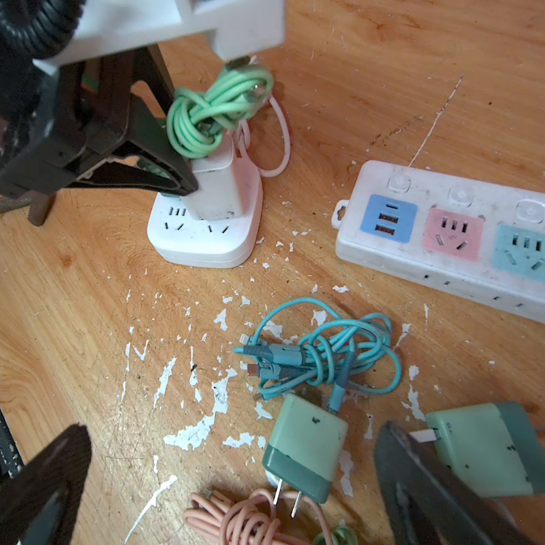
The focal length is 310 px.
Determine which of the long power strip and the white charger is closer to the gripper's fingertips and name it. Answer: the white charger
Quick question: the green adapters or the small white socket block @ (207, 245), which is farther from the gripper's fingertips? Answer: the small white socket block
